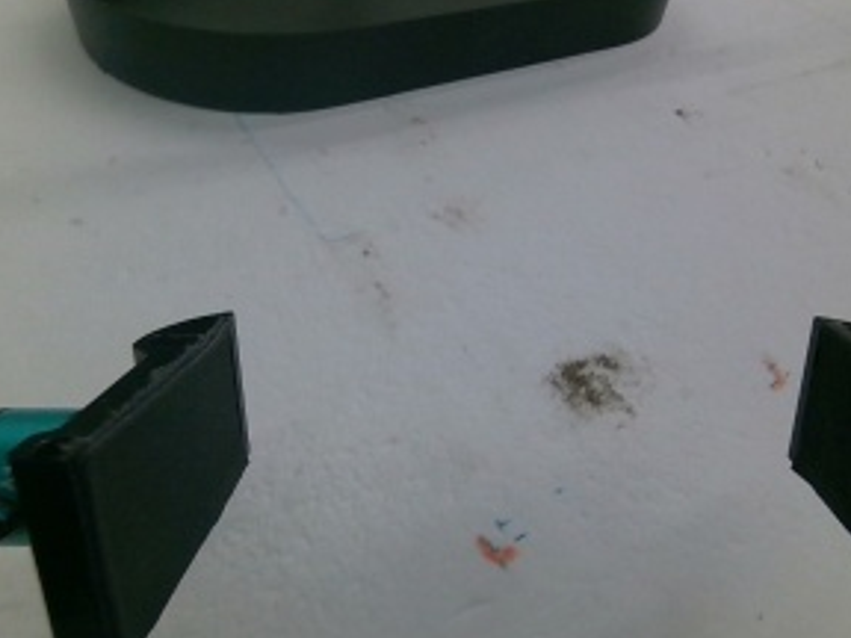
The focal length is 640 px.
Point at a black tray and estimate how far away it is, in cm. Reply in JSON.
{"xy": [205, 42], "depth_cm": 21.4}
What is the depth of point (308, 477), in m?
0.147
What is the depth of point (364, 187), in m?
0.216
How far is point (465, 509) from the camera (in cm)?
14.6
